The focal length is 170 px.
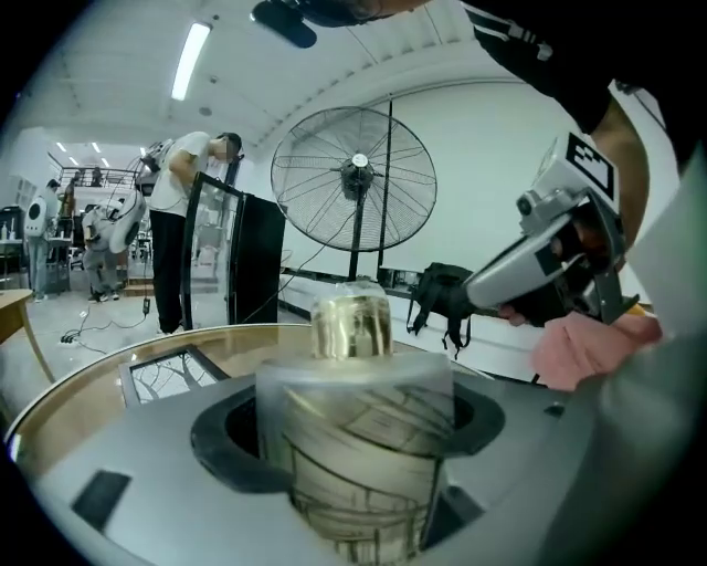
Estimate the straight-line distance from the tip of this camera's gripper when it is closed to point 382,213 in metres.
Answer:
0.722

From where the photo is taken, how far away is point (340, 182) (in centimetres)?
71.9

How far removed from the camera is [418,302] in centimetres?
109.2

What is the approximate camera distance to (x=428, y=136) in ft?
3.837

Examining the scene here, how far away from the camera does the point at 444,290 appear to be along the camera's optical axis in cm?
96.1

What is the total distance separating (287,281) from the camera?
2019 mm

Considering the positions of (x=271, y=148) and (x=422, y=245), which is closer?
(x=422, y=245)

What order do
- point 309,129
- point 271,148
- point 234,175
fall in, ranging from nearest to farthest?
point 309,129 → point 271,148 → point 234,175

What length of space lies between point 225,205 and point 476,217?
179.3 centimetres

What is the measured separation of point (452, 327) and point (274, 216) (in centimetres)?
152.4

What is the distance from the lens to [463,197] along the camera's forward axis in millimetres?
1093

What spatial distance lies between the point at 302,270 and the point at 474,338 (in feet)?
6.409

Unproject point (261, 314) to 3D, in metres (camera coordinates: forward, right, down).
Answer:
(1.279, -0.763, 0.260)

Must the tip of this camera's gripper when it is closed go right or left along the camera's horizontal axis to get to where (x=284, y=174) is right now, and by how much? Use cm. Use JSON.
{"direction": "left", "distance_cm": 31.9}

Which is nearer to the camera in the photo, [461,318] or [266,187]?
[461,318]

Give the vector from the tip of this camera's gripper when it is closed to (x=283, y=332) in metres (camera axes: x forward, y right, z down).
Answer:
(0.233, -0.160, 0.054)

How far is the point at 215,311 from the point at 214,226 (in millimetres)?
580

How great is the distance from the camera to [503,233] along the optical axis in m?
0.955

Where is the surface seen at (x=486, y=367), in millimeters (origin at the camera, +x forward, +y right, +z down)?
(874, 896, 566)

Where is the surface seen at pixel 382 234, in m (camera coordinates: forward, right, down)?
(0.711, 0.131, -0.213)

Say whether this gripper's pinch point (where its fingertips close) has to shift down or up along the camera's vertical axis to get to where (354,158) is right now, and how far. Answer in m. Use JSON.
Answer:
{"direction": "up", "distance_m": 0.588}

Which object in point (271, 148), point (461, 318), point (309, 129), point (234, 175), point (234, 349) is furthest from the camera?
point (234, 175)

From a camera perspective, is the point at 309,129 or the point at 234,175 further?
the point at 234,175

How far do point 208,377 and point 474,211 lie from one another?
5.175 feet

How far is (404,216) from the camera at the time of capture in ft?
2.246

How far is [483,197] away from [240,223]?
1.818 metres

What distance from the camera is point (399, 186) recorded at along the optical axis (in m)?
0.687
